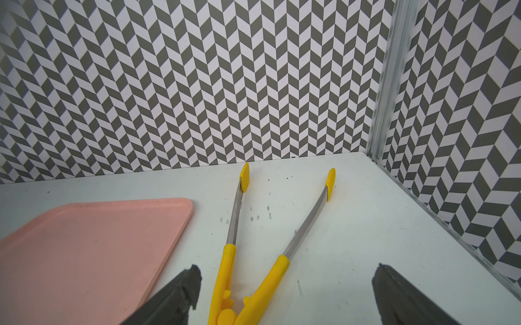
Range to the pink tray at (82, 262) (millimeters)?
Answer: In camera coordinates, the pink tray at (82, 262) has a depth of 249 millimeters.
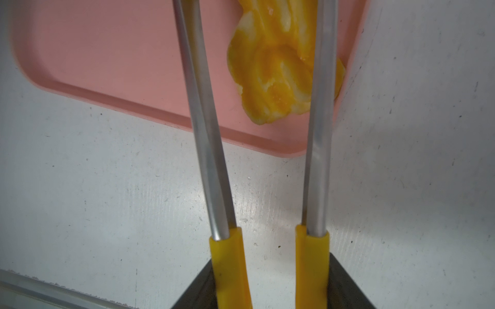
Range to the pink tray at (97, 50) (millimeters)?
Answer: In camera coordinates, the pink tray at (97, 50) has a depth of 142 millimeters.
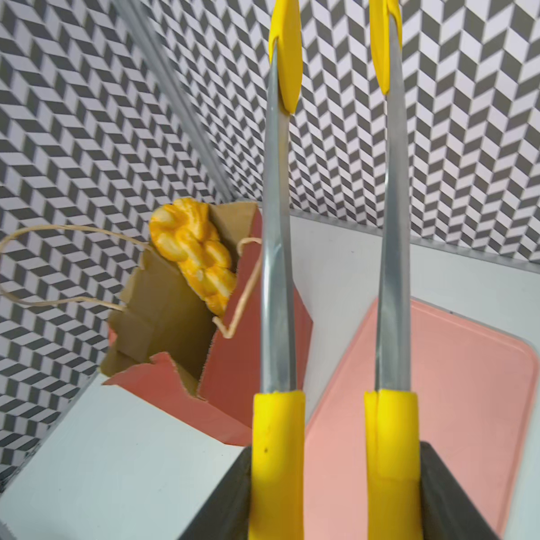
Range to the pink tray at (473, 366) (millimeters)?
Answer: In camera coordinates, the pink tray at (473, 366) has a depth of 464 millimeters.
